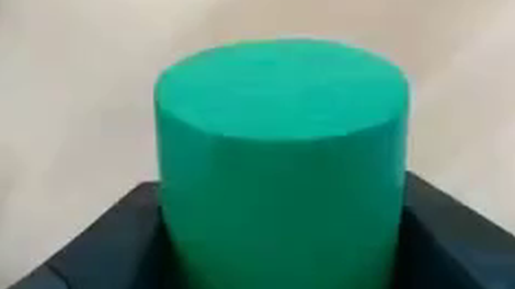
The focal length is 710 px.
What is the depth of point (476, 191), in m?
0.189
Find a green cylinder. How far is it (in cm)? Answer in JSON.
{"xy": [281, 206], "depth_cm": 7.6}
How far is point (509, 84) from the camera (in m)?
0.181
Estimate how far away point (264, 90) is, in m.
0.084
